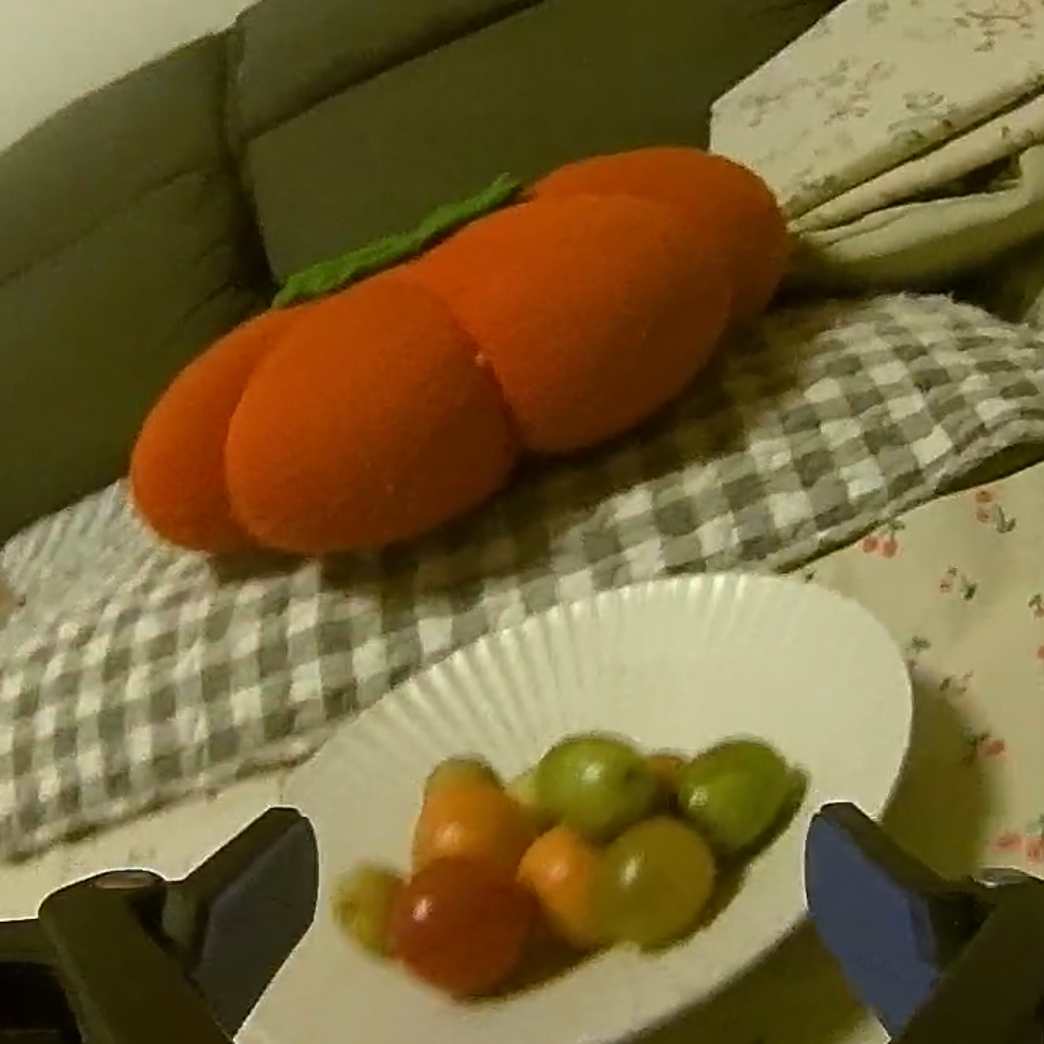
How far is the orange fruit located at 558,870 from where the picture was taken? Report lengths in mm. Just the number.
272

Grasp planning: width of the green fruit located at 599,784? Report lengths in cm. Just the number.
3.2

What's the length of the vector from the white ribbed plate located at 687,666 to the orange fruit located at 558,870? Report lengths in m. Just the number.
0.103

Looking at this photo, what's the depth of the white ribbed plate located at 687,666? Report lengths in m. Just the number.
0.354

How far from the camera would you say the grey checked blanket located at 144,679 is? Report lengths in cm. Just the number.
48.7

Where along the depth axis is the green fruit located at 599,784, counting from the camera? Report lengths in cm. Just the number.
27.0

